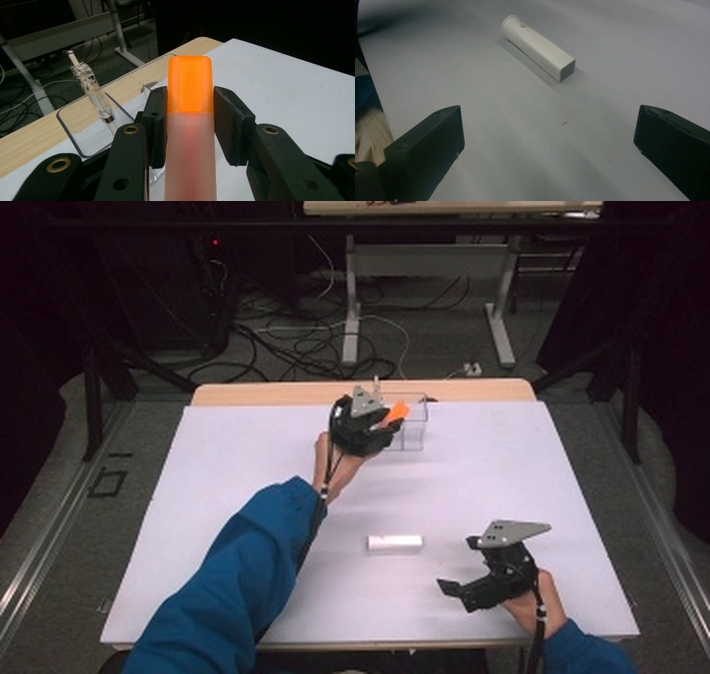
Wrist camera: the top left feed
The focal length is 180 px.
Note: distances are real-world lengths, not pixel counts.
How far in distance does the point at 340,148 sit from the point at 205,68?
0.24 meters

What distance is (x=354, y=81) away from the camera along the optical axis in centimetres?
31.8

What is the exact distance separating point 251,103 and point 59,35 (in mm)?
1488

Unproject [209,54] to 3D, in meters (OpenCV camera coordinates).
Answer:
(0.069, -0.101, 0.399)

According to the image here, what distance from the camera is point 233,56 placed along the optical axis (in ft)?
1.28

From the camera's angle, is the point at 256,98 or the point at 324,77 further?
the point at 324,77

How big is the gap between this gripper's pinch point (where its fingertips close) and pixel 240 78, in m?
0.25

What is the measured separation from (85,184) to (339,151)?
11.13 inches

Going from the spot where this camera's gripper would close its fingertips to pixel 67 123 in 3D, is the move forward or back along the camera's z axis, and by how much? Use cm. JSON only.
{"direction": "forward", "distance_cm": 3.2}

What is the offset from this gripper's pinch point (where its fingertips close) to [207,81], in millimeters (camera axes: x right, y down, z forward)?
(6, -12, -20)

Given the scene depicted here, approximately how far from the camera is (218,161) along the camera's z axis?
0.716 ft

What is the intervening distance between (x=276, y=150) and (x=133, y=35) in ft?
7.33

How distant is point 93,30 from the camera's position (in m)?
1.47

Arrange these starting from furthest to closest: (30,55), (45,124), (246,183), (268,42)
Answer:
(30,55)
(268,42)
(45,124)
(246,183)

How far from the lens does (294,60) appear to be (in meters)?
0.37

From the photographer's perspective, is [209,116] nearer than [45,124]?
Yes

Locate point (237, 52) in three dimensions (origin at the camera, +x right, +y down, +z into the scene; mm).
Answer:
(133, -108, 405)

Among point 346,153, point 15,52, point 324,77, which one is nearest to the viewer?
point 346,153

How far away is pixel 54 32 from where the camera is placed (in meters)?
1.27

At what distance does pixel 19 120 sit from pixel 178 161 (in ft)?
4.80

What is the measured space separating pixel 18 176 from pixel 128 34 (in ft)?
6.92

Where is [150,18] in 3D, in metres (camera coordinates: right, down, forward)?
(-0.365, -1.105, 2.420)

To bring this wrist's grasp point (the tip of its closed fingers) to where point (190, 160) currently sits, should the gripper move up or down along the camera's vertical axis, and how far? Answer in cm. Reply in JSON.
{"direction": "down", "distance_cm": 2.4}

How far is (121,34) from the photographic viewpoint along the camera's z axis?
1.60 meters

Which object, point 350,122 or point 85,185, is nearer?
point 85,185

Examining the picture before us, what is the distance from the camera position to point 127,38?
2.04 metres

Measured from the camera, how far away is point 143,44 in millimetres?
1931
